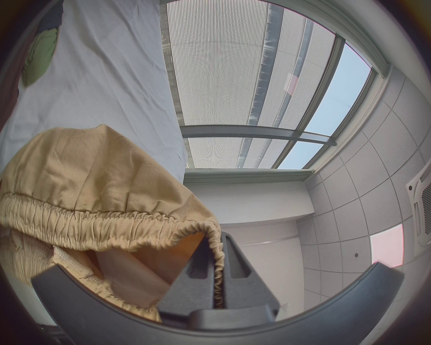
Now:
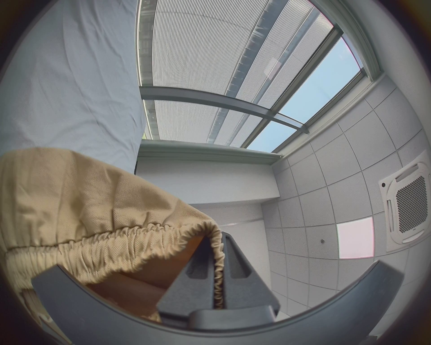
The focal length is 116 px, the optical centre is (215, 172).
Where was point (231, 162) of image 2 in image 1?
[264, 182]
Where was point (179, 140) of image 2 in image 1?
[216, 167]
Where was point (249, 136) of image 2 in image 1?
[278, 157]
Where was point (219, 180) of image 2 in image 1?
[253, 200]
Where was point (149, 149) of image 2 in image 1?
[190, 176]
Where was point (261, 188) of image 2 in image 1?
[295, 205]
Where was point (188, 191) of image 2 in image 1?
[225, 211]
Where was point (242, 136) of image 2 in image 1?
[272, 157]
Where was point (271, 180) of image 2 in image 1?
[305, 196]
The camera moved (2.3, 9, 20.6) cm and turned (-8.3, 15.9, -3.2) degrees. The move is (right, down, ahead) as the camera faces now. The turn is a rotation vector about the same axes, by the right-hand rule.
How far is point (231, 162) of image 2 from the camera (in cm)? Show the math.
Same point in image 1: (264, 182)
Lens distortion: small
Without the rotation = (264, 182) rotated by (8.3, -15.9, 3.2) degrees = (229, 167)
Disparity in y = 167 − 162 = 5 px, too small to triangulate
Estimated depth ≈ 234.6 cm
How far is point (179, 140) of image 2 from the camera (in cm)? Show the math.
Same point in image 1: (216, 167)
Lens distortion: small
Without the rotation = (216, 167) rotated by (8.3, -15.9, 3.2) degrees = (184, 148)
Disparity in y = 148 − 140 = 8 px, too small to triangulate
Estimated depth ≈ 174.2 cm
